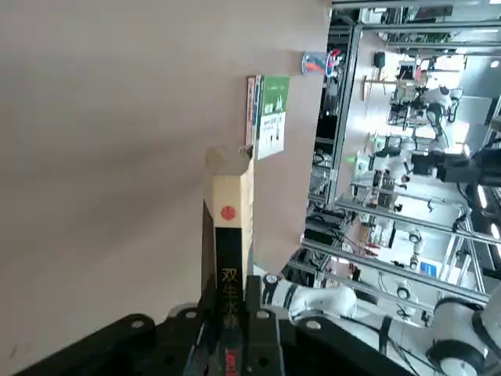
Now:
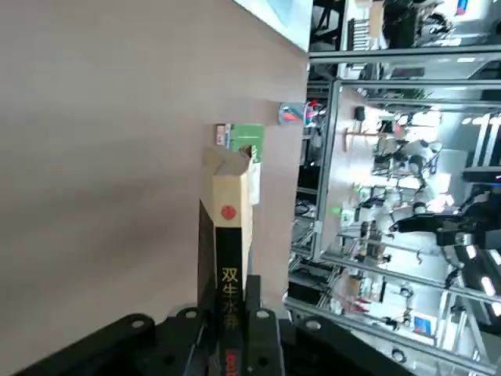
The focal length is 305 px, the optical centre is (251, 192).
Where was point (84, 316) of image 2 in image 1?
[152, 239]
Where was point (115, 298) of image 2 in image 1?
[172, 227]
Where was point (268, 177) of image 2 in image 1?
[290, 126]
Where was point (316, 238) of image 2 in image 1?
[331, 186]
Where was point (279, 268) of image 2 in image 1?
[297, 211]
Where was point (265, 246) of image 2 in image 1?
[287, 190]
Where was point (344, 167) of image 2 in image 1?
[361, 116]
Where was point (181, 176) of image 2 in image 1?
[219, 125]
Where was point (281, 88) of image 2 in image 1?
[304, 38]
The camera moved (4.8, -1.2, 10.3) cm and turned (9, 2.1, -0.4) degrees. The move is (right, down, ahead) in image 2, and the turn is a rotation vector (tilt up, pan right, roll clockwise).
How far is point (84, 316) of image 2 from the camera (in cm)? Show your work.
Same point in image 1: (152, 239)
Lens distortion: small
With the camera's turn undone = (152, 239) rotated by (-9, -2.1, 0.4) degrees = (135, 290)
Parallax in x = 135 - 84 = 51 px
Pixels from centre = 135 - 251 = -116 px
Depth = (focal length · move right - pixels from centre · move ahead) / parallax = (305 · 4.8 - (-116) · 10.3) / 51 = (1464 - (-1194.8)) / 51 = 2658.8 / 51 = 52.1 cm
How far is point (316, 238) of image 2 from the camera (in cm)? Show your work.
Same point in image 1: (331, 186)
Lens distortion: small
With the camera's turn undone = (331, 186) rotated by (-9, -2.1, 0.4) degrees = (320, 235)
Parallax in x = 320 - 316 = 4 px, too small to triangulate
Estimated depth ≈ 212.9 cm
